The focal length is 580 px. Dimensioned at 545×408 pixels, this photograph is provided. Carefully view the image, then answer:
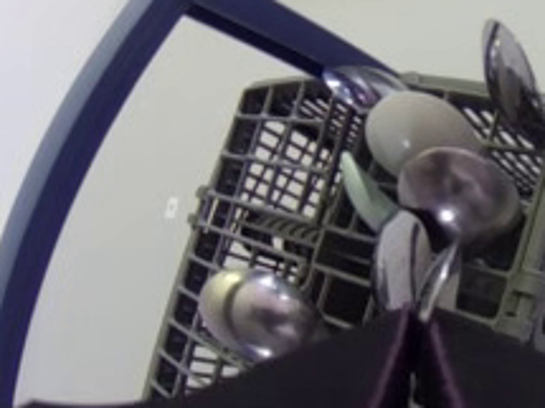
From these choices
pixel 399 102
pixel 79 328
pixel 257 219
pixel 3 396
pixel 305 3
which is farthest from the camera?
pixel 79 328

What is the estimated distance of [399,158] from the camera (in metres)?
0.141

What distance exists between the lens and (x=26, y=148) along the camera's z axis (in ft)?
2.209

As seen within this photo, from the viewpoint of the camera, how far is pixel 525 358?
0.072m

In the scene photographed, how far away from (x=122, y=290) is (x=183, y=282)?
11.96 inches

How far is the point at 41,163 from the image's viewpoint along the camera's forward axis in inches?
4.87

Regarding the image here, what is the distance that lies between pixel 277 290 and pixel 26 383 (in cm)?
59.4

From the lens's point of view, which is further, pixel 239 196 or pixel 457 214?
pixel 239 196

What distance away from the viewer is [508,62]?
134 mm

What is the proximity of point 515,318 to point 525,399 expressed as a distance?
0.281ft

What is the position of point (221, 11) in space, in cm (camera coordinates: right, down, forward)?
(-1.4, -4.6, 13.4)

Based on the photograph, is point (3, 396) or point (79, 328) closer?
point (3, 396)

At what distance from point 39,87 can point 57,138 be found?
622 mm

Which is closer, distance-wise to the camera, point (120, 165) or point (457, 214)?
point (457, 214)

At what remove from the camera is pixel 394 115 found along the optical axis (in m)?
0.142

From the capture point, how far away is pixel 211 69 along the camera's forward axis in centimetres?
51.7

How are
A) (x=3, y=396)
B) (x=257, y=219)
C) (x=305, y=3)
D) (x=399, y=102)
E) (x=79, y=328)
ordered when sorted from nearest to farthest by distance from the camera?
(x=3, y=396), (x=399, y=102), (x=257, y=219), (x=305, y=3), (x=79, y=328)

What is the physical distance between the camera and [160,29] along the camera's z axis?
0.423 feet

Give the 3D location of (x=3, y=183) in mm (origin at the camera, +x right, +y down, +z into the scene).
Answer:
(-335, -20, 656)

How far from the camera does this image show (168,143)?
532mm

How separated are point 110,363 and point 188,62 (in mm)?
294

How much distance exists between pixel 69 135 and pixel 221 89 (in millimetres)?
381

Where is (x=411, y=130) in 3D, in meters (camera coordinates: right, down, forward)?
(0.035, -0.018, 0.140)
